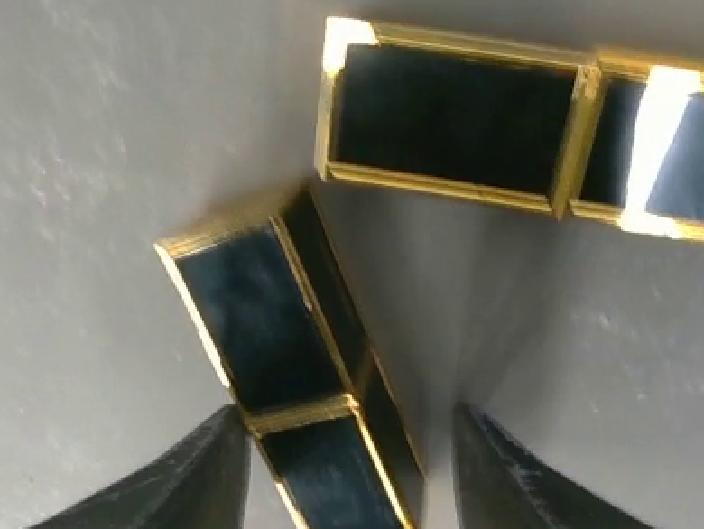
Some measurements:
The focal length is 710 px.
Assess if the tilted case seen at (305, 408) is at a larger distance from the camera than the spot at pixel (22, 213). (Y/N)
N
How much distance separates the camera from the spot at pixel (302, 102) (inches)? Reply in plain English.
Approximately 5.2 inches.
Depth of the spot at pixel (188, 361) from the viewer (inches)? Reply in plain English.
6.1 inches, roughly.
